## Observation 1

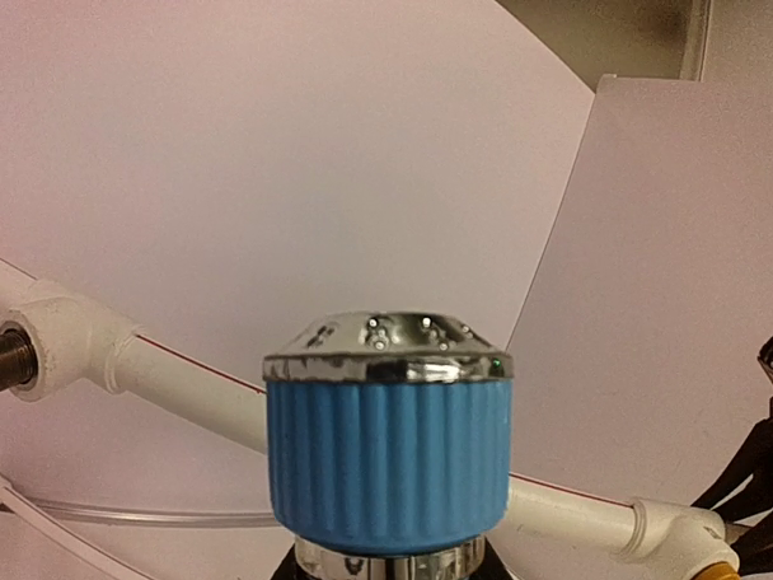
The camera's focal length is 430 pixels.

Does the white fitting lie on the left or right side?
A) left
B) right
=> B
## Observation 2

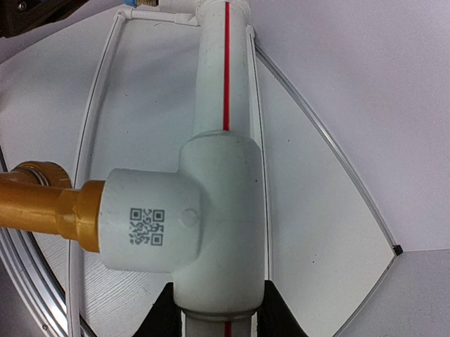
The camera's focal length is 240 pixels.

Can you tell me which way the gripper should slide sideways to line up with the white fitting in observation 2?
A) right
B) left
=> B
